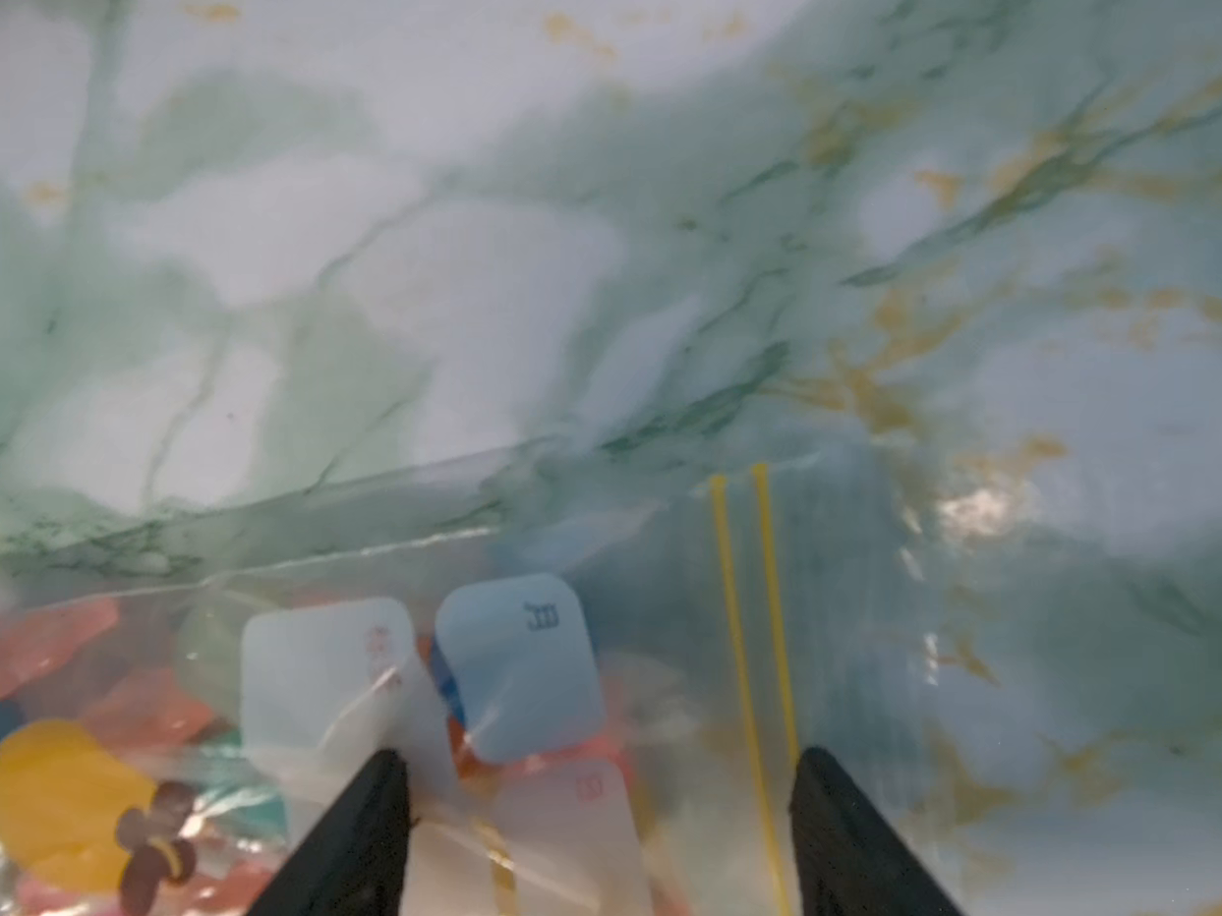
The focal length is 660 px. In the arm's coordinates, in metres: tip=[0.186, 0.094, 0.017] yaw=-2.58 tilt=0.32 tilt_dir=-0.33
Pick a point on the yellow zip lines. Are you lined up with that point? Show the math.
Yellow zip lines: at (756, 652)
Going straight down, the gripper lands at: (597, 739)
Gap right in the picture ≈ 0.024 m
Gap up in the picture ≈ 0.017 m
Picture right, in the arm's axes = (cos(yaw), sin(yaw)) = (cos(-2.58), sin(-2.58)) = (-0.846, -0.533)
Picture up, in the arm's axes = (-sin(yaw), cos(yaw)) = (0.533, -0.846)
Move = gap right × picture right + gap up × picture up = 0.024 × (-0.846, -0.533) + 0.017 × (0.533, -0.846) = (-0.011, -0.027) m
Target = tip + move = (0.186, 0.094) + (-0.011, -0.027) = (0.175, 0.067) m
Length of the move = √((-0.011)² + (-0.027)²) = 0.029 m
Lined up (within 0.02 m)? 0.029 ≥ 0.02, so no
